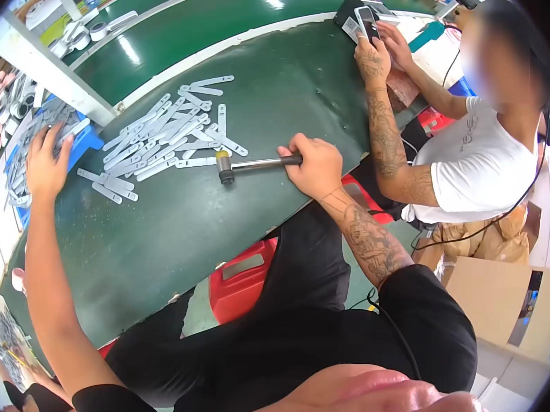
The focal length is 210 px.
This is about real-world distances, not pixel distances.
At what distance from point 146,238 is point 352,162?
0.458 meters

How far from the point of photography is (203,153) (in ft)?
1.273

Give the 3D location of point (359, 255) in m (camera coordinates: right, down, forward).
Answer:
(0.164, 0.093, 0.381)

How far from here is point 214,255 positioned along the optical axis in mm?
381

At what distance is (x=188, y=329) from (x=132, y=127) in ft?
3.702

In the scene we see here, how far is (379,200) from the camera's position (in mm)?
707

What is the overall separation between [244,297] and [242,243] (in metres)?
0.264

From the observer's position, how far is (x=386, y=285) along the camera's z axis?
1.053 feet

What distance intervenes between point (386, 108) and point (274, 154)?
0.271 meters

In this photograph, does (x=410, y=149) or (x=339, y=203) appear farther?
(x=410, y=149)

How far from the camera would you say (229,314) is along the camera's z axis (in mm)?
566

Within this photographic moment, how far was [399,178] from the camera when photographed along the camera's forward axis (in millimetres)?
401

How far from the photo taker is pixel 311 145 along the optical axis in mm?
367

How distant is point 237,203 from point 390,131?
360mm

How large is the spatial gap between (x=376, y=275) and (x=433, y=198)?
0.196m

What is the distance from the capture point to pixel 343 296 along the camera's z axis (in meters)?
0.515

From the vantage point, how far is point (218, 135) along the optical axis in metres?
0.389

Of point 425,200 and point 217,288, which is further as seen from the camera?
point 217,288

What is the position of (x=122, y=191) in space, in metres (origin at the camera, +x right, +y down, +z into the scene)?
(-0.305, -0.034, 0.351)

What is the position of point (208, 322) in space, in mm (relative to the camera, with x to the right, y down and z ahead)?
(-349, 622, 981)
